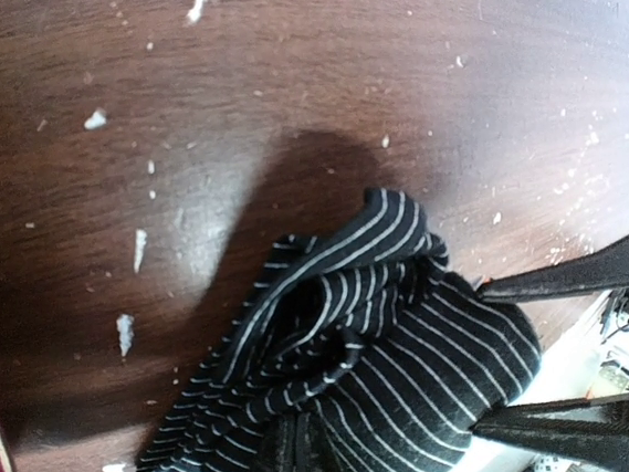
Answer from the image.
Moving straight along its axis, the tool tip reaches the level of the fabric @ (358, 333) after 0.014 meters.
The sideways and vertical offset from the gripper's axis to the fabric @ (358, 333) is 0.017 meters to the right and 0.023 meters up.
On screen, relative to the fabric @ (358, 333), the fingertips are lower.
